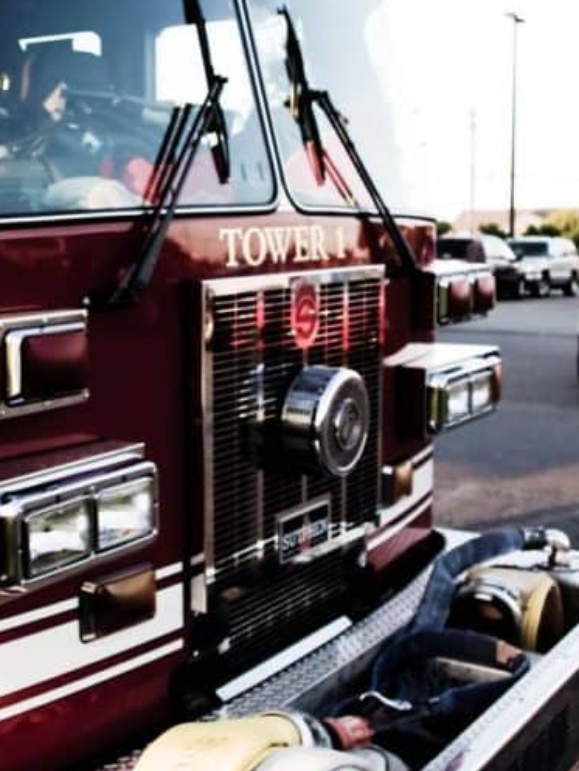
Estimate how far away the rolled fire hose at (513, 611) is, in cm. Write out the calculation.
Edge pixels: (459, 609), (564, 609)
True size ≈ 26.6 cm
Apparent size = 564 − 459 = 105 px
Focal length ≈ 1260 px
Distance = focal length × true size / apparent size = 1260 × 26.6 / 105 = 319.2 cm
